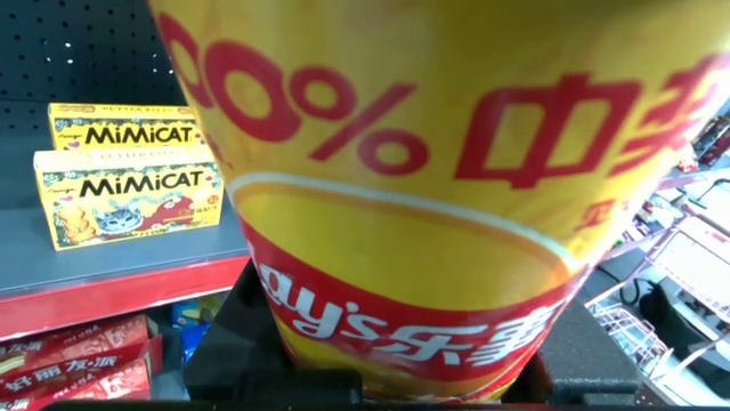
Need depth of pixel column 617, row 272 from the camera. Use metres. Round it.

1.66

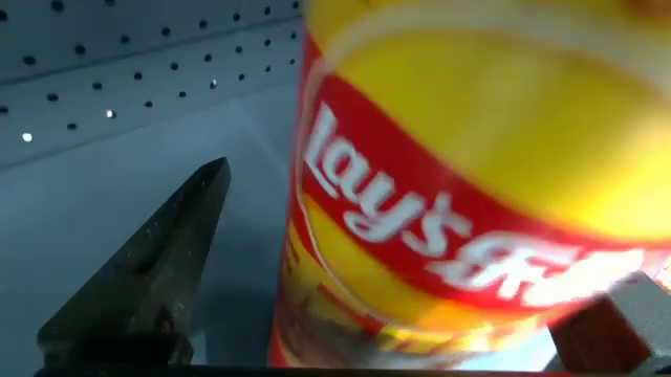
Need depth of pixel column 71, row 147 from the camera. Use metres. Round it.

0.22

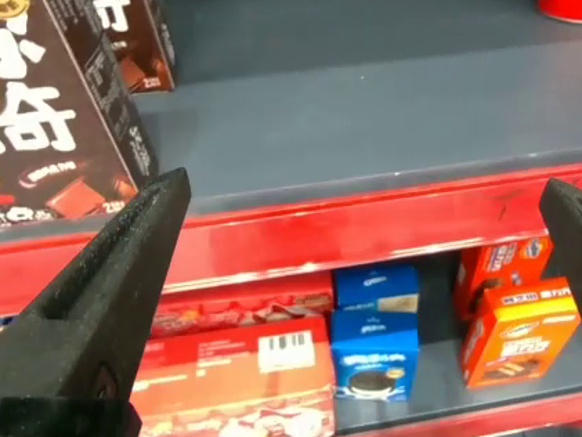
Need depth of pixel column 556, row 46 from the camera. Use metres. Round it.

0.33

